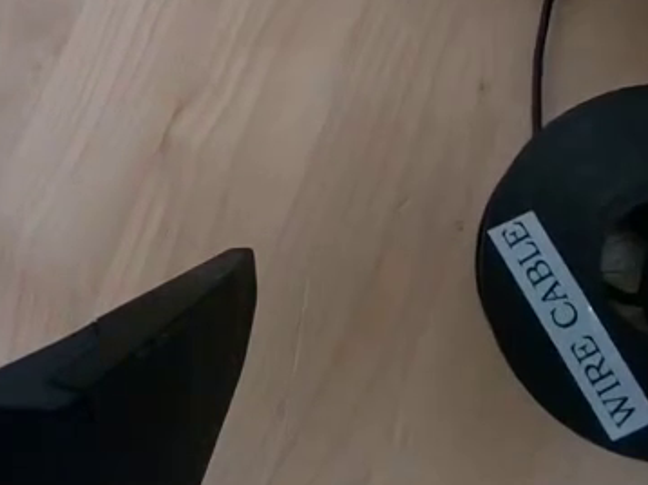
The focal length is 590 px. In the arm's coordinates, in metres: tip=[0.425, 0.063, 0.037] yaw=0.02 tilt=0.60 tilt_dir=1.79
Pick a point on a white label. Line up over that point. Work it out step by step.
White label: pixel (625, 411)
Going straight down, the gripper lands at: (455, 287)
Error right in the image ≈ 0.030 m
Error up in the image ≈ -0.024 m
Image right, in the arm's axes = (cos(yaw), sin(yaw)) = (cos(0.02), sin(0.02)) = (1.000, 0.020)
Image up, in the arm's axes = (-sin(yaw), cos(yaw)) = (-0.020, 1.000)
Move = error right × image right + error up × image up = 0.030 × (1.000, 0.020) + (-0.024) × (-0.020, 1.000) = (0.030, -0.023) m
New position = tip + move = (0.425, 0.063) + (0.030, -0.023) = (0.455, 0.040) m
Distance to move = √(0.030² + (-0.023)²) = 0.038 m
Lined up to begin with (within 0.02 m)? 0.038 ≥ 0.02, so no
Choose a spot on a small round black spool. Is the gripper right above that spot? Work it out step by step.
Small round black spool: pixel (603, 176)
Going straight down, the gripper lands at: (455, 287)
Error right in the image ≈ 0.029 m
Error up in the image ≈ 0.018 m
Image right, in the arm's axes = (cos(yaw), sin(yaw)) = (cos(0.02), sin(0.02)) = (1.000, 0.020)
Image up, in the arm's axes = (-sin(yaw), cos(yaw)) = (-0.020, 1.000)
Move = error right × image right + error up × image up = 0.029 × (1.000, 0.020) + 0.018 × (-0.020, 1.000) = (0.029, 0.019) m
New position = tip + move = (0.425, 0.063) + (0.029, 0.019) = (0.454, 0.082) m
Distance to move = √(0.029² + 0.019²) = 0.035 m
Lined up (within 0.02 m)? 0.035 ≥ 0.02, so no
